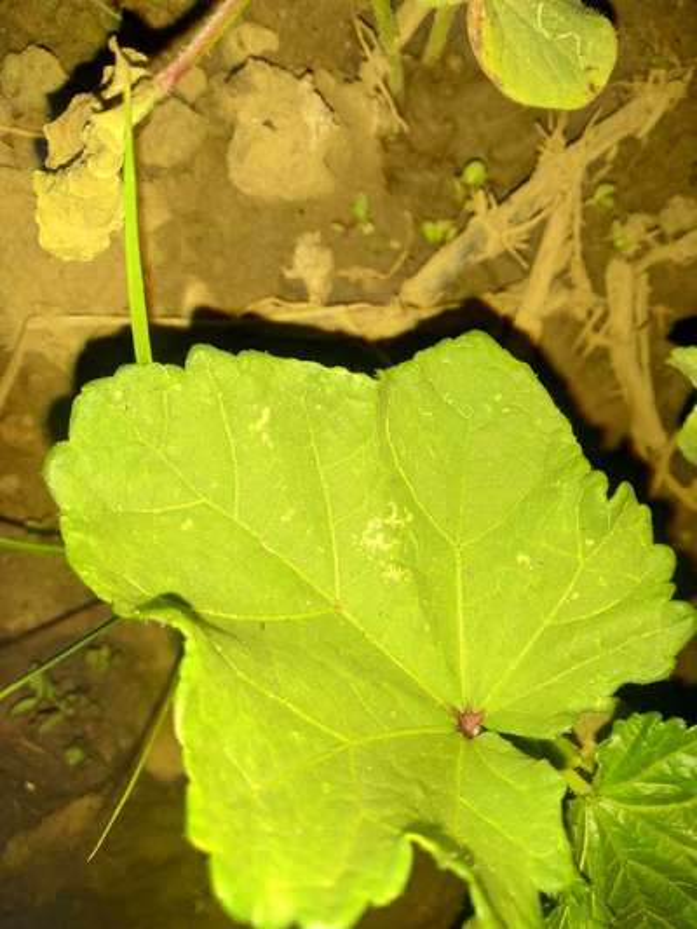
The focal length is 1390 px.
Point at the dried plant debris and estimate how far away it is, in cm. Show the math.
Pixel: (89, 164)
Endpoints: (58, 257), (128, 49)
Apparent size = √((128 - 58)² + (257 - 49)²) = 219 px
True size ≈ 5.2 cm
Distance from the camera = focal length × true size / apparent size = 1390 × 5.2 / 219 = 33.0 cm
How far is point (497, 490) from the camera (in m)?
0.307
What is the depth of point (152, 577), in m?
0.287
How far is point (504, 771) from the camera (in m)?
0.293
